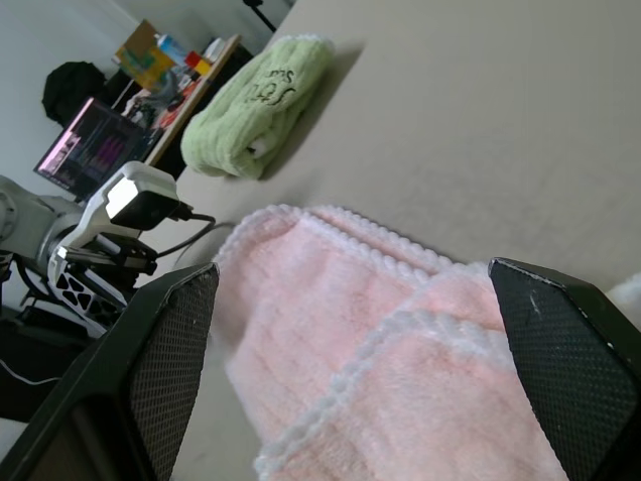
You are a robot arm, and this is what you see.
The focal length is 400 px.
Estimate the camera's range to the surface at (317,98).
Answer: 39.7 centimeters
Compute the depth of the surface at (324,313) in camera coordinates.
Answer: 20.9 centimeters
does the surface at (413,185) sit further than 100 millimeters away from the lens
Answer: Yes
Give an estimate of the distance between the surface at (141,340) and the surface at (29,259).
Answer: 35.4 centimeters
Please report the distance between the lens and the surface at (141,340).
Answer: 6.2 centimeters
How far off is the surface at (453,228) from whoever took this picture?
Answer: 19.0 centimeters
